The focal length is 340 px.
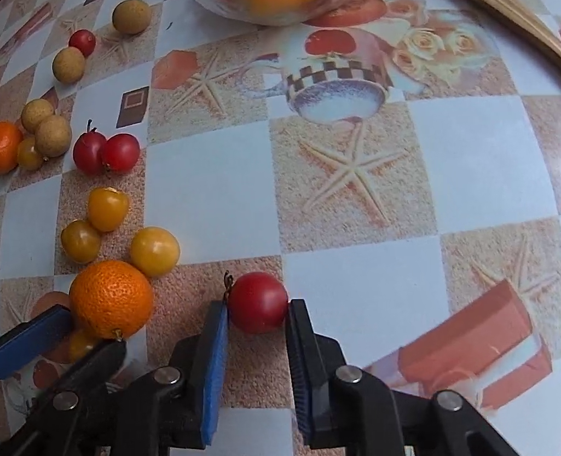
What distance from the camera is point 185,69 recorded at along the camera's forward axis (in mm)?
169

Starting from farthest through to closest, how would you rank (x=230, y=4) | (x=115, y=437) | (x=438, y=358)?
(x=230, y=4)
(x=438, y=358)
(x=115, y=437)

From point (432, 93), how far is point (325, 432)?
0.145 metres

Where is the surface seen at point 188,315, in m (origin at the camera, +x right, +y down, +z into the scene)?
(-0.040, 0.038, 0.139)

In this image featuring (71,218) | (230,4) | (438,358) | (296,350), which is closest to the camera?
(296,350)

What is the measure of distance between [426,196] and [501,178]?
0.039m

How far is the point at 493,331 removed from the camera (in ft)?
0.370

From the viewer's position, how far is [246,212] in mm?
144

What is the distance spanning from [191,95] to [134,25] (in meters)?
0.079

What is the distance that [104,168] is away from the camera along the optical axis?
0.156m

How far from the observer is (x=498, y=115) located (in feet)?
0.427

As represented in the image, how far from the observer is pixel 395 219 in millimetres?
131

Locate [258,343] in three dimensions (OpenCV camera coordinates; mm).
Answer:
(-9, 47, 131)

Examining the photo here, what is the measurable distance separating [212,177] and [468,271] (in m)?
0.118

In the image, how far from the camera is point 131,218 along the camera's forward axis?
155 millimetres

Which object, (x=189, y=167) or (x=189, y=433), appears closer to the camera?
(x=189, y=433)

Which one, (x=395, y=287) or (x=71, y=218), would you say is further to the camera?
(x=71, y=218)

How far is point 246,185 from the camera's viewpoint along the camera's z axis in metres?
0.146

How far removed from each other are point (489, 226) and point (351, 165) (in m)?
0.066

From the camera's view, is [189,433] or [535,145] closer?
[189,433]

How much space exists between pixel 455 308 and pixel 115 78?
0.735 feet

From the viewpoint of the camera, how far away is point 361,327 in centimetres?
12.4

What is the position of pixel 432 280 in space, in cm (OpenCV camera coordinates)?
(6.0, 2.0, 12.3)
